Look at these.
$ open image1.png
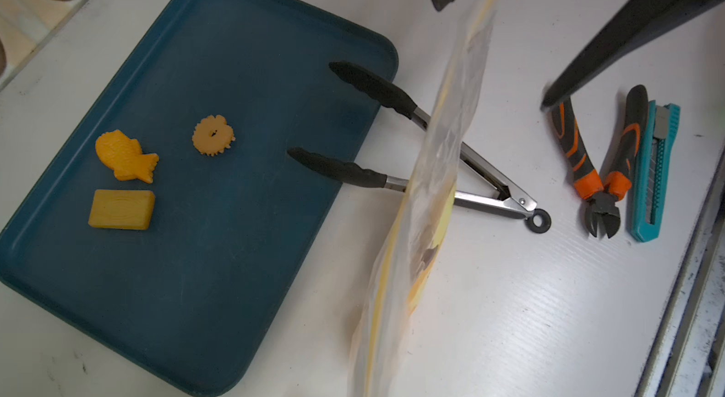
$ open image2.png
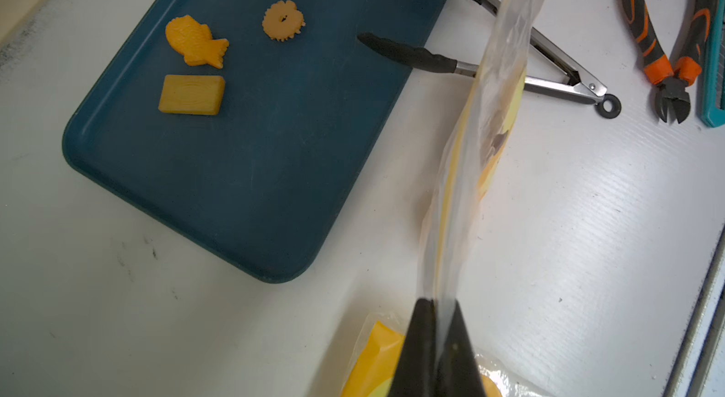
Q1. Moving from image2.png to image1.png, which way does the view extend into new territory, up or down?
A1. up

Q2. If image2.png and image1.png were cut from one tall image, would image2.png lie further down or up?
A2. down

